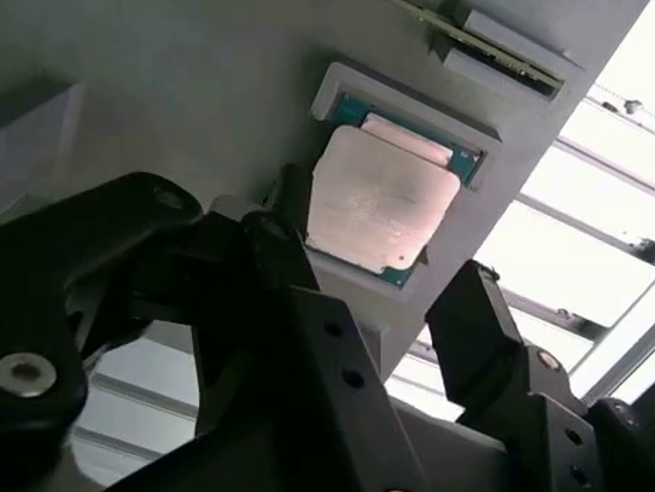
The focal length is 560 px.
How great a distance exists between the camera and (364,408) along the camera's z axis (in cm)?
7.3

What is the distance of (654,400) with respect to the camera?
4.378 ft

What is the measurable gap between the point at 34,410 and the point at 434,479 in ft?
0.165

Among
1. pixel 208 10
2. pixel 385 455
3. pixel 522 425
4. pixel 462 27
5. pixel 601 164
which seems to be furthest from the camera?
pixel 601 164

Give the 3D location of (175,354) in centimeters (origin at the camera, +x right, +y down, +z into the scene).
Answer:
(-6.5, 4.7, 24.1)

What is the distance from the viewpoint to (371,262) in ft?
0.621

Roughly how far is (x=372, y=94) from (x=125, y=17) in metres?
0.076

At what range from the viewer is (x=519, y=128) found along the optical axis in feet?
0.579

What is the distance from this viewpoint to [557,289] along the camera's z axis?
0.214 metres

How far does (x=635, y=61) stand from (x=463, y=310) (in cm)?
10.1

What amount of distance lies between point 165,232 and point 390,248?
9.9 centimetres

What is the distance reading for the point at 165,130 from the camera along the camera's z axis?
0.185 meters

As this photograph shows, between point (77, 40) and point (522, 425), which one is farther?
point (77, 40)

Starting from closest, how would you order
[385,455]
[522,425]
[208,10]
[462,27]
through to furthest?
1. [385,455]
2. [522,425]
3. [462,27]
4. [208,10]

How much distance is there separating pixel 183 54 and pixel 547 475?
0.496ft

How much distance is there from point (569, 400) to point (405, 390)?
0.143m

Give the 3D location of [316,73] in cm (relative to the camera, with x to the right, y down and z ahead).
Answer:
(-0.3, -5.2, 17.3)

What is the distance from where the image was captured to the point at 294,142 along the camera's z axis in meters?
0.184

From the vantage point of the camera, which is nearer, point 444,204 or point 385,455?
point 385,455

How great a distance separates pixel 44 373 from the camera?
0.063 metres

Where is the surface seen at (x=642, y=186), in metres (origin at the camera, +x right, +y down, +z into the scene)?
(0.110, -0.021, 0.193)

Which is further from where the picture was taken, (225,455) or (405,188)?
(405,188)

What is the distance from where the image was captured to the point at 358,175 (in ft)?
0.567
